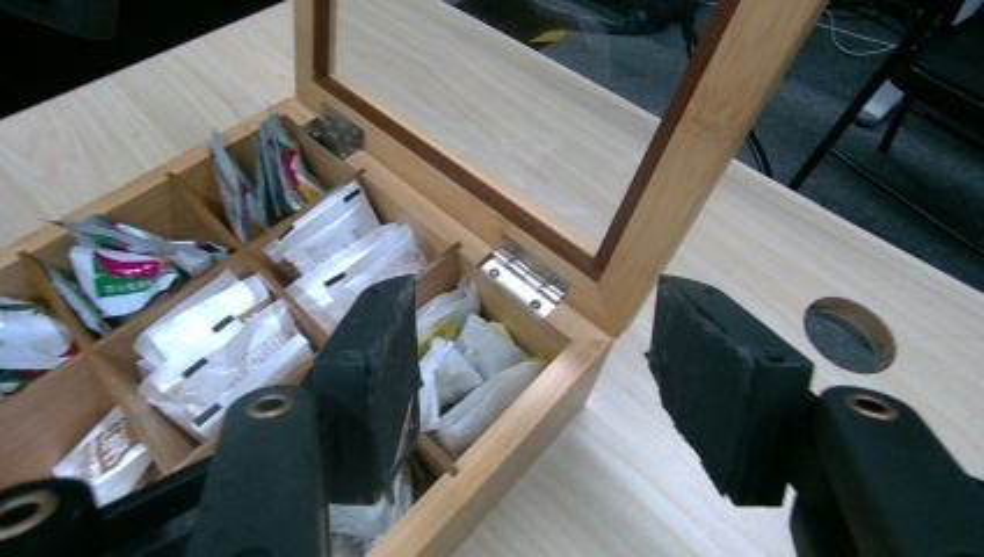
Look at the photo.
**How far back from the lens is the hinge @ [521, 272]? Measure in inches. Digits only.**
9

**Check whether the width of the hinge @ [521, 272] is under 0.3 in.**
no

